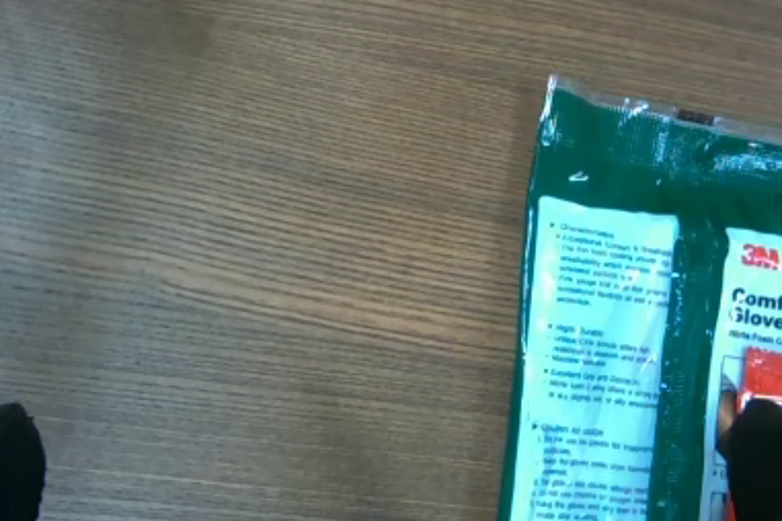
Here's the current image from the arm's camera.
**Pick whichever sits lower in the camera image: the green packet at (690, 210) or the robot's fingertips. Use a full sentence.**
In the camera image, the robot's fingertips appear lower than the green packet at (690, 210).

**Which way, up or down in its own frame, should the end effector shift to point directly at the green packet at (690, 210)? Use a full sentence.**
In the gripper's frame, pointing straight at the green packet at (690, 210) requires the gripper to move down.

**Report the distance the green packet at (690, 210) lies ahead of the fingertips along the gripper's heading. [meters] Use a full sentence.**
The approach-axis offset between the TCP and the green packet at (690, 210) is 0.148 meters.

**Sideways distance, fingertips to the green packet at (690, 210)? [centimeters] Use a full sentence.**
The sideways correction needed to align the end effector with the green packet at (690, 210) is 11.0 centimeters right.

